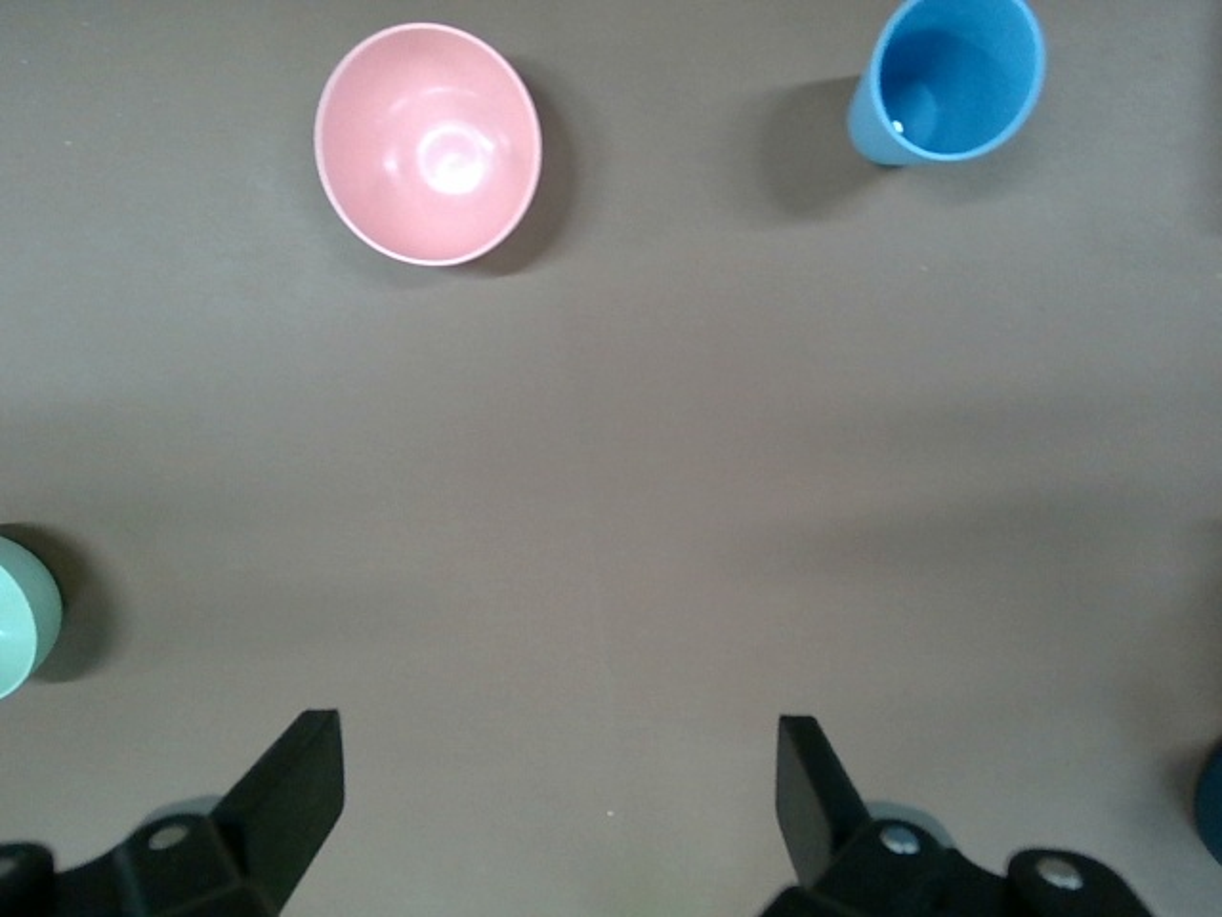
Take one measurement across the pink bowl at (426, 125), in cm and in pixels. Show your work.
Physical span: about 13.7 cm
Opposite edges: (316, 144), (541, 144)
Span in pixels = 541 - 316 = 225 px
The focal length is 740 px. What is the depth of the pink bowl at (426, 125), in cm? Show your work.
Depth = focal length * physical span / span in pixels = 740 * 13.7 / 225 = 45.1 cm
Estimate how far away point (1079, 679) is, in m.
0.541
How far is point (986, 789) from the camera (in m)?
0.566
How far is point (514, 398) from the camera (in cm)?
52.3
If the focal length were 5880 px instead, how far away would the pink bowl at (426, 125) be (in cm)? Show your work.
Depth = focal length * physical span / span in pixels = 5880 * 13.7 / 225 = 358.0 cm
